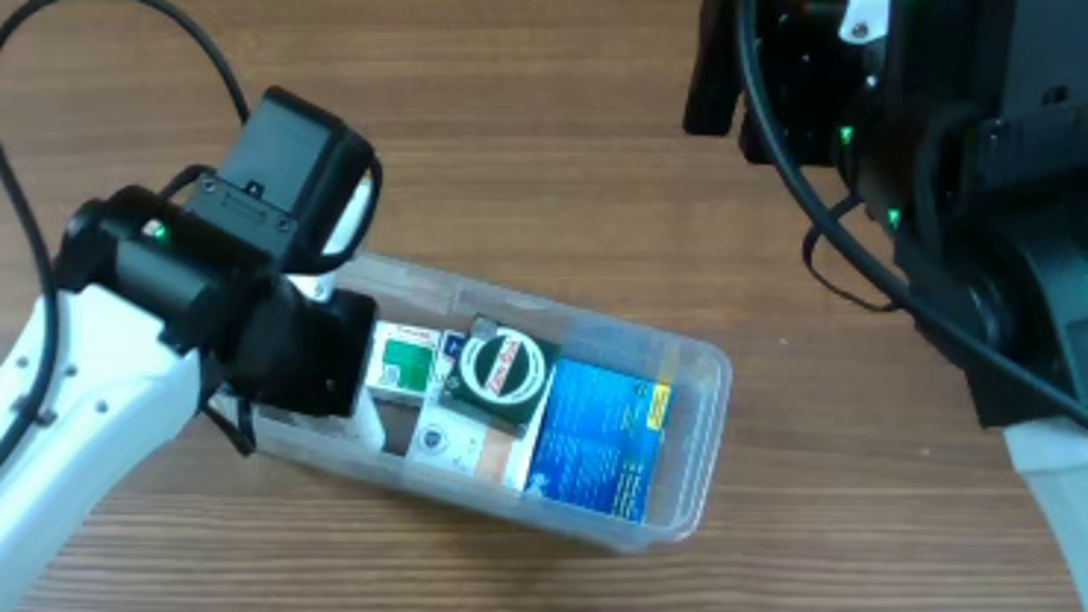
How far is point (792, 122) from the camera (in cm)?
55.3
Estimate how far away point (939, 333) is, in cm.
42.7
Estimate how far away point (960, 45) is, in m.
0.425
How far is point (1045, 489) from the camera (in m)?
0.423
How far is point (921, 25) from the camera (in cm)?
43.0
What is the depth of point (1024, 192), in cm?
43.5
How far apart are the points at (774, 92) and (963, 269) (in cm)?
15.6
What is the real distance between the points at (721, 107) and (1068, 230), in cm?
20.0
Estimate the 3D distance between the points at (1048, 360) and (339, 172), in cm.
30.3
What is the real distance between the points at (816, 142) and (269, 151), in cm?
22.9
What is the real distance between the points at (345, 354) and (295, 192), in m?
0.133
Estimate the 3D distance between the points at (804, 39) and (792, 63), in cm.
1.0
